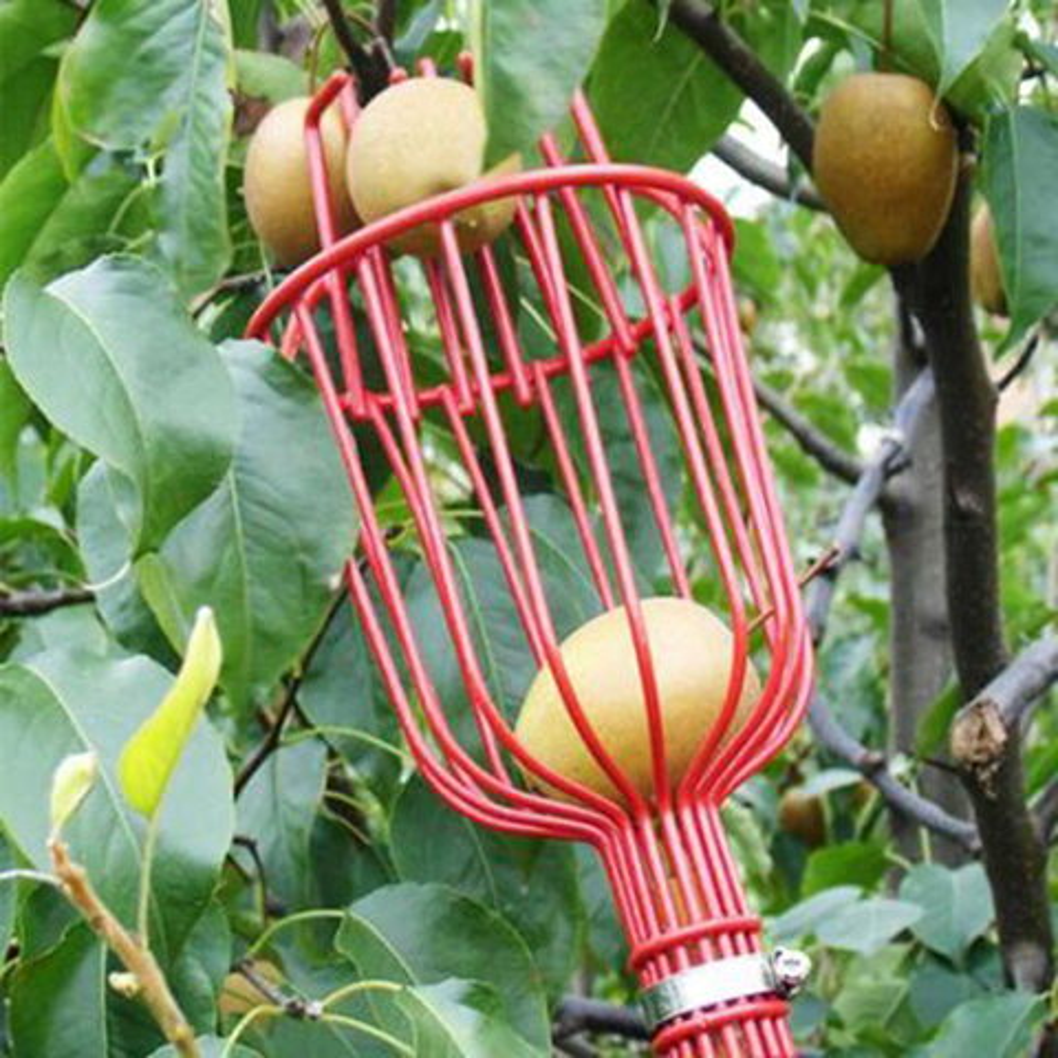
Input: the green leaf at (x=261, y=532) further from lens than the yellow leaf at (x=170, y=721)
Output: Yes.
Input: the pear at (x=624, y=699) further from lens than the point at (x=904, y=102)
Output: No.
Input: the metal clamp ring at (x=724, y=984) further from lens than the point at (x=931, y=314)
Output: No.
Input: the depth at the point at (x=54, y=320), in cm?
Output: I'd say 101.7 centimetres.
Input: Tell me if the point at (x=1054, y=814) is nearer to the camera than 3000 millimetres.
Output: Yes.
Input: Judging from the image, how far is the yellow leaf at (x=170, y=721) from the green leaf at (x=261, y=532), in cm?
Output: Around 22.0 centimetres, point to point.
